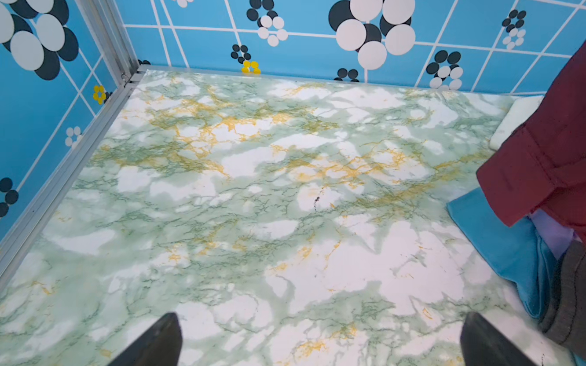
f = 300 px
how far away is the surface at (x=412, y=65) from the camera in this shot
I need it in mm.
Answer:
551 millimetres.
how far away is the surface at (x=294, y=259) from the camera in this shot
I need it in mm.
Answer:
355 millimetres.
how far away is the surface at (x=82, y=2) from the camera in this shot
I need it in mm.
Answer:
486 millimetres.
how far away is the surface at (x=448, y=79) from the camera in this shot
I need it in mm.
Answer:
565 millimetres.
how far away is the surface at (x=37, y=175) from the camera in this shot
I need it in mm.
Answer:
454 millimetres.
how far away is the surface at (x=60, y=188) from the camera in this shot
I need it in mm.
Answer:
415 millimetres.
